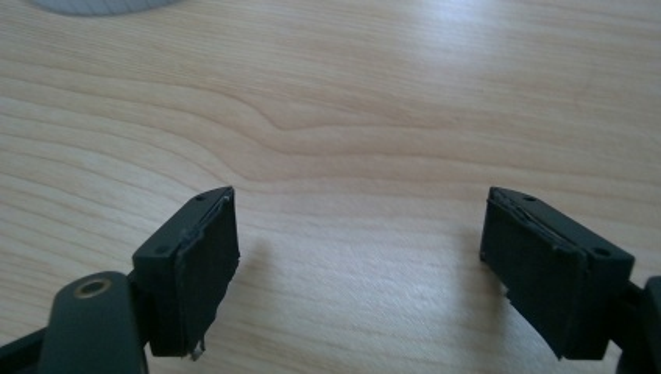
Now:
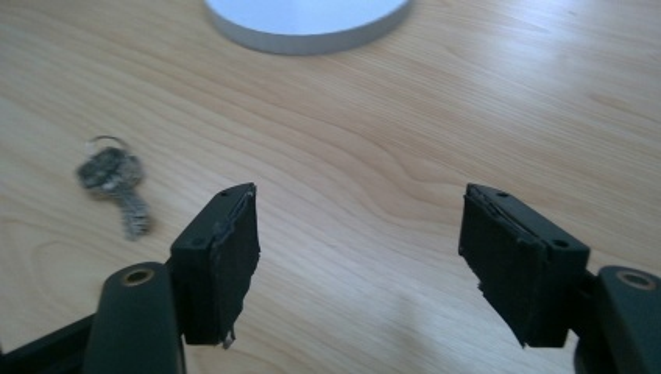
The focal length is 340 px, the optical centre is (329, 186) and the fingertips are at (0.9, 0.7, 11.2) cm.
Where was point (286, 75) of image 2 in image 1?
[115, 38]
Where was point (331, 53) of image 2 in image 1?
[176, 3]
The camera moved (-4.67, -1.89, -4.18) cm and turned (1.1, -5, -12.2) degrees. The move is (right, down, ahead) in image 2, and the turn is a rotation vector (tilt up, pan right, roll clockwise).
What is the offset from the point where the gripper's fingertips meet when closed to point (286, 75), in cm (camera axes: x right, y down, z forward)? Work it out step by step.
Match in image 1: (115, 38)
Lens distortion: small
With the camera's turn undone = (115, 38) rotated by (-1.1, 5, 12.2) degrees = (189, 16)
Disparity in x = 189 − 286 = -97 px
Pixels from centre = 189 − 329 = -140 px
Depth = (focal length × move right − pixels from centre × move ahead) / disparity = (340 × (-4.67) − (-140) × (-4.18)) / (-97) = (-1587.8 − 585.2) / (-97) = -2173 / (-97) = 22.4 cm
Right of the camera = (x − centre x) × depth / focal length = (286 − 329) × 22.4 / 340 = -2.8 cm
Down from the camera = (y − centre y) × depth / focal length = (75 − 186) × 22.4 / 340 = -7.3 cm
Offset = (right, down, depth) − fingertips = (-2.8, -7.3, 22.4) − (0.9, 0.7, 11.2) = (-3.7, -8.0, 11.2) cm
Between the fingers? no
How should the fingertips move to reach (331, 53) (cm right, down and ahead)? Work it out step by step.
Match in image 1: (176, 3)
Lens distortion: small
With the camera's turn undone = (176, 3) rotated by (-1.1, 5, 12.2) degrees = (251, -7)
Disparity in x = 251 − 331 = -80 px
Pixels from centre = 251 − 329 = -78 px
Depth = (focal length × move right − pixels from centre × move ahead) / disparity = (340 × (-4.67) − (-78) × (-4.18)) / (-80) = (-1587.8 − 326.04) / (-80) = -1913.84 / (-80) = 23.9 cm
Right of the camera = (x − centre x) × depth / focal length = (331 − 329) × 23.9 / 340 = 0.1 cm
Down from the camera = (y − centre y) × depth / focal length = (53 − 186) × 23.9 / 340 = -9.3 cm
Offset = (right, down, depth) − fingertips = (0.1, -9.3, 23.9) − (0.9, 0.7, 11.2) = (-0.8, -10.0, 12.7) cm
Between the fingers? no
